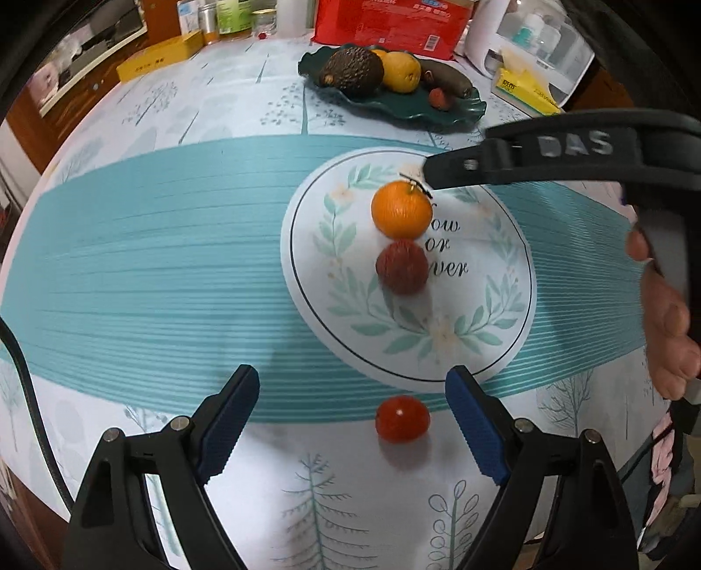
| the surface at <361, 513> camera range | 11.7 cm |
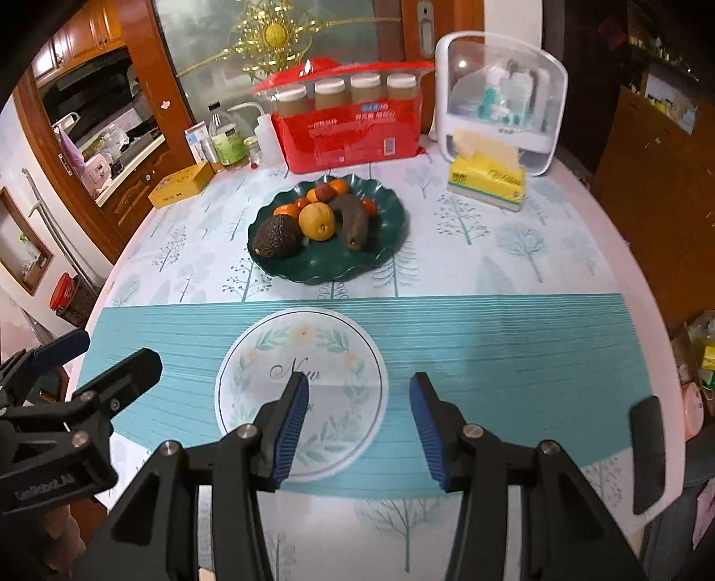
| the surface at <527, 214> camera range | 39.5 cm |
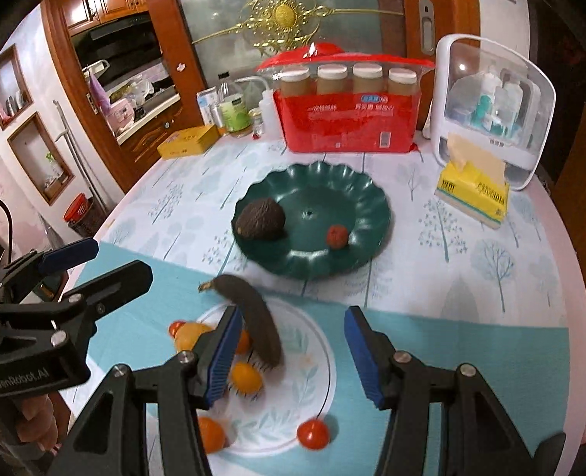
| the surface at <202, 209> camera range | 43.9 cm |
